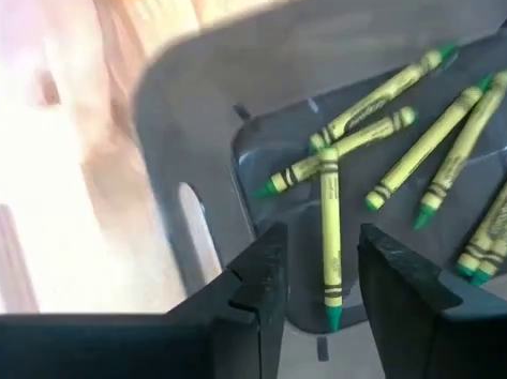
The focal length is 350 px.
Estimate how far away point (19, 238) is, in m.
0.190
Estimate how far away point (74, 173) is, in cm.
19.2
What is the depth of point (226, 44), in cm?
19.3
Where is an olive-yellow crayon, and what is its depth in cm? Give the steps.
Location: (488, 105)
Edges: (415, 228), (506, 72)
Size in pixels = sqrt((506 - 415)^2 + (228 - 72)^2) = 181 px
Physical size: about 9.6 cm
Distance from the camera = focal length * physical size / size in pixels = 350 * 9.6 / 181 = 18.6 cm
